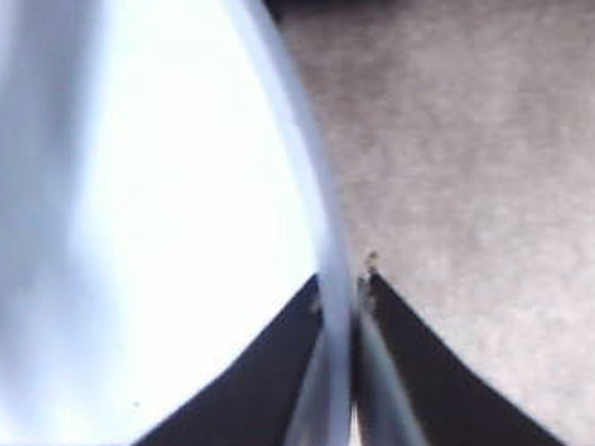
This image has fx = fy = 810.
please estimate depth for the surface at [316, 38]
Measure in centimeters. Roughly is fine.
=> 22
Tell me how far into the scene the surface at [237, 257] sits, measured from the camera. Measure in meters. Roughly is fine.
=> 0.15
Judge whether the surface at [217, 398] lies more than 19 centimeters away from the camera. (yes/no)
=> No.
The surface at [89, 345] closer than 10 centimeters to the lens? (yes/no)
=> No.
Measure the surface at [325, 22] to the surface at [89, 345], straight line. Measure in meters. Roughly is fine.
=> 0.11
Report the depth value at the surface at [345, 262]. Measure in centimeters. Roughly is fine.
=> 12
